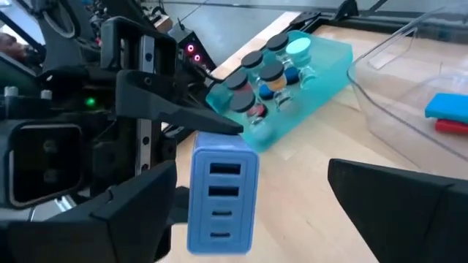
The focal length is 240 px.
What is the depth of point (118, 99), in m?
0.144
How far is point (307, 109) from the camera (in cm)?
43.3
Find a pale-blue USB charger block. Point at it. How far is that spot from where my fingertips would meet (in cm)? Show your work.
Where the fingertips would meet: pixel (255, 170), depth ≈ 10.9 cm
Pale-blue USB charger block: pixel (223, 191), depth ≈ 9.8 cm
Forward = object depth - fingertip depth = 9.8 - 10.9 = -1.1 cm
Right of the fingertips ≈ -1.4 cm
Down from the fingertips ≈ 0.7 cm
Distance = sqrt(forward^2 + right^2 + down^2) = sqrt((-1.1)^2 + (-1.4)^2 + 0.7^2) = 1.9 cm
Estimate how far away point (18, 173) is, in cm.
12.7
